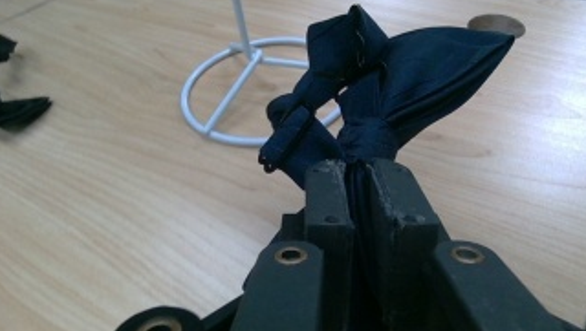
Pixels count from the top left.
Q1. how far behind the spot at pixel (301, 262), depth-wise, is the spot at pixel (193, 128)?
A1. around 22.8 centimeters

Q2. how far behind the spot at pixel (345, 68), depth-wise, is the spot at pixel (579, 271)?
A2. around 3.4 centimeters

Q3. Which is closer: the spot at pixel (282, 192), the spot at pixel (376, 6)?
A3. the spot at pixel (282, 192)

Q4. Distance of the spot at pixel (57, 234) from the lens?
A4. around 24.4 centimeters

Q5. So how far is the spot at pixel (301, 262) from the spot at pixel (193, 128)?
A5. around 24.3 centimeters

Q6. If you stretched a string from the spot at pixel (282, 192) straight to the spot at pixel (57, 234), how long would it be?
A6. around 13.5 centimeters

